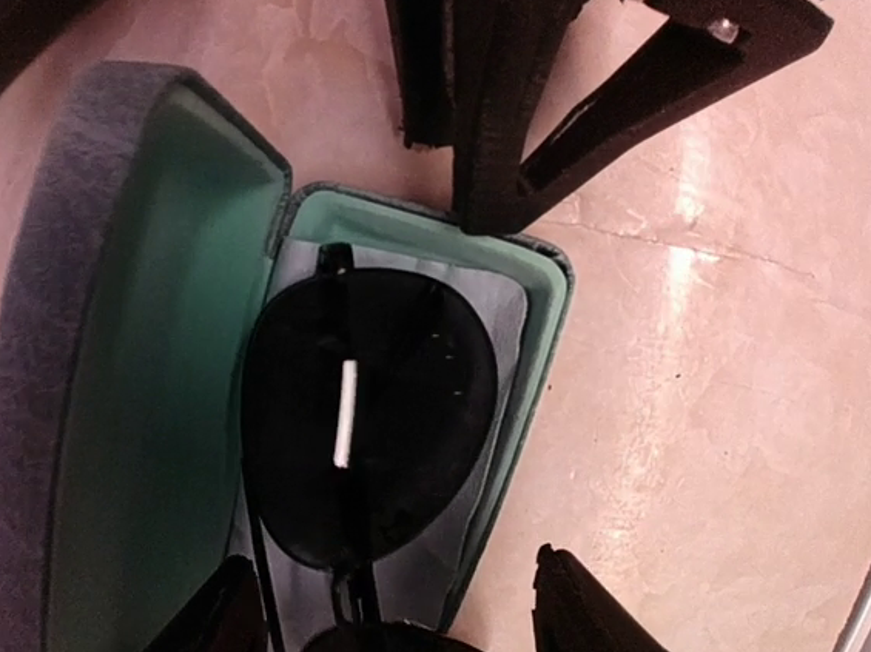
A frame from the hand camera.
Am I, at my fingertips, closer than 3 centimeters to the lid at (137, 275)?
(A) Yes (B) No
B
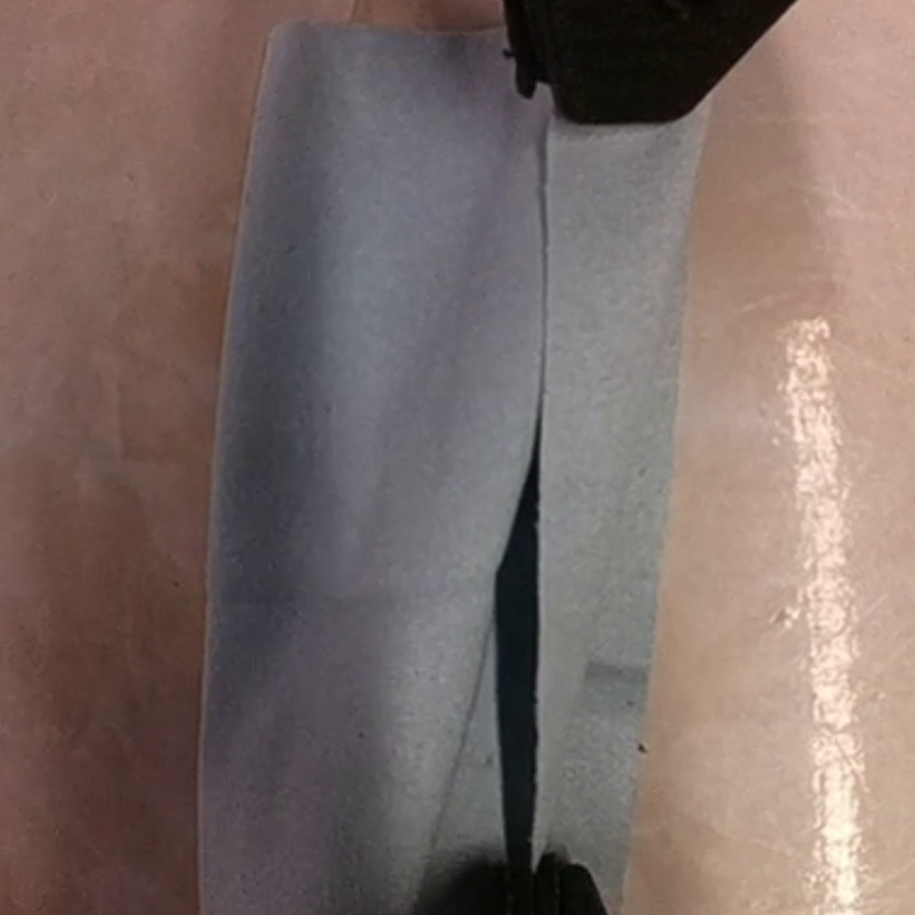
Am I, at my fingertips, closer than 10 centimeters to the cloth at (458, 282)?
(A) Yes (B) No
A
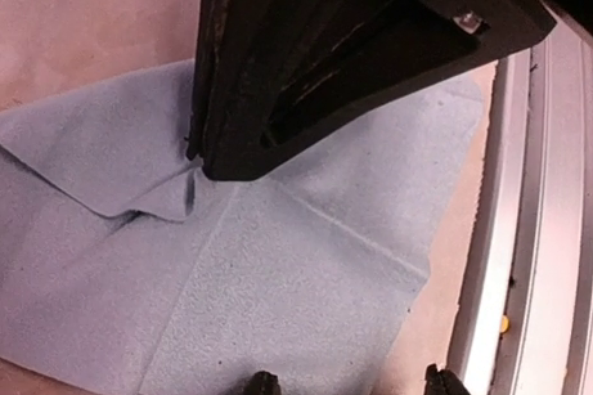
Am I, at my fingertips, closer than 2.6 centimeters to the cloth at (122, 274)?
(A) Yes (B) No
B
